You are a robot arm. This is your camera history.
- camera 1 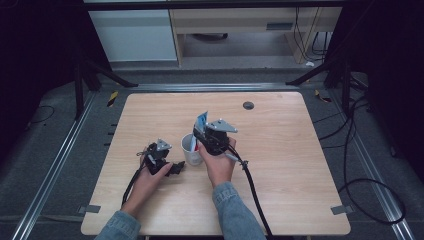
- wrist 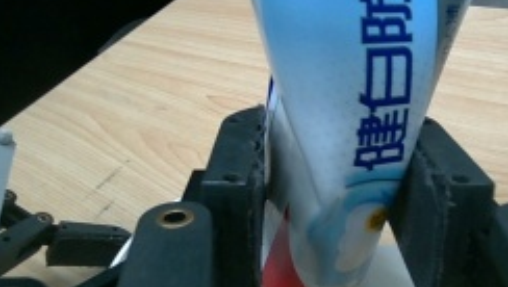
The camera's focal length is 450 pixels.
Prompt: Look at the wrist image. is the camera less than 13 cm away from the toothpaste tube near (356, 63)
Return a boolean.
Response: true

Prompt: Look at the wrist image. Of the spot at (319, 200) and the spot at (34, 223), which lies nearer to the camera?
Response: the spot at (319, 200)

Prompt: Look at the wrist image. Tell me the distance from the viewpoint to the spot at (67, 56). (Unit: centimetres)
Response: roughly 148.1 cm

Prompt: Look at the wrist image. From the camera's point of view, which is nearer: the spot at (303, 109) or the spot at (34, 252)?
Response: the spot at (303, 109)

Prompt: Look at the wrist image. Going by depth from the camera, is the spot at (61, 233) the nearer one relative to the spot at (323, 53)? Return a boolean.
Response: false

